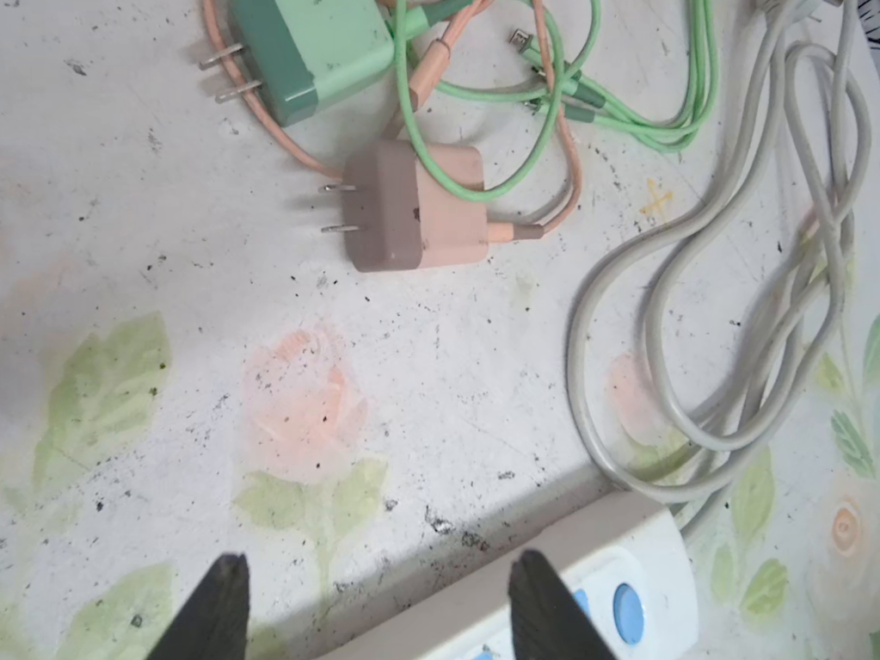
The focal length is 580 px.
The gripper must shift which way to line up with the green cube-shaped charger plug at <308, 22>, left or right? Left, I think.
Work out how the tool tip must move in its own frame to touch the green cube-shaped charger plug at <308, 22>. Move 0.025 m to the left, 0.068 m up and 0.140 m forward.
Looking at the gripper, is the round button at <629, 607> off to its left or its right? Going by the photo, right.
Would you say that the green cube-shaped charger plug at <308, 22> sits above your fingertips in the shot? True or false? True.
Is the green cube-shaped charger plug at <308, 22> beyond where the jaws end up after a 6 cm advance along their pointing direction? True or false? true
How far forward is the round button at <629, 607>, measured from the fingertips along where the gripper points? I'd say 0.075 m.
